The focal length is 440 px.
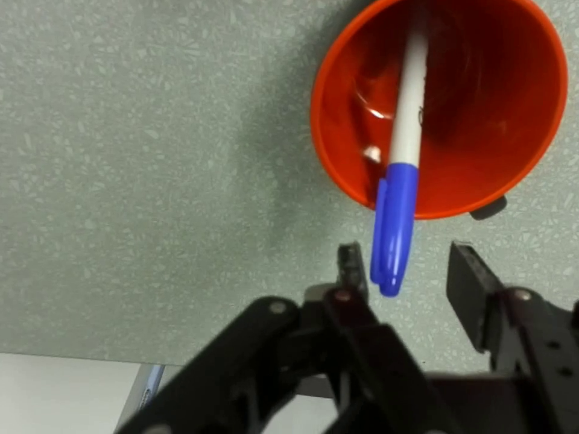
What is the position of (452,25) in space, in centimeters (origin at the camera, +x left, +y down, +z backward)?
(-7.6, -8.9, -20.1)

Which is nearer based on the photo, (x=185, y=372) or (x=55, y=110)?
(x=185, y=372)

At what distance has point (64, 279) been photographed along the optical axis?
0.330 m

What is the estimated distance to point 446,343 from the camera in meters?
0.341

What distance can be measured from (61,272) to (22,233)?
1.47 inches

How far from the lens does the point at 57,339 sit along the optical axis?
36.7 centimetres

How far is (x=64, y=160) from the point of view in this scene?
0.903ft

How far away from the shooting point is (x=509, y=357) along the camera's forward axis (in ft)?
0.346

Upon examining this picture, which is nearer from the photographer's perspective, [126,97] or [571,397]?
[571,397]

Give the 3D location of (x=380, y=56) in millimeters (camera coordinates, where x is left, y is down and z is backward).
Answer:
(-45, -79, -216)

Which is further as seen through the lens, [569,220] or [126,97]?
[569,220]

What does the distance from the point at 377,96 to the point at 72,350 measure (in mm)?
315

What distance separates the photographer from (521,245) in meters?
0.284

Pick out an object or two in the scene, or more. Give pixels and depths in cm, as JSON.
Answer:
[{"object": "marker", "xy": [411, 115], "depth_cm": 17.4}]

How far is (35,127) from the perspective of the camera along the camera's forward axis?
0.264 metres

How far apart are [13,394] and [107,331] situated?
0.429 m

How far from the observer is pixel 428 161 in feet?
0.672

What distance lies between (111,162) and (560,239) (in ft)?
0.942
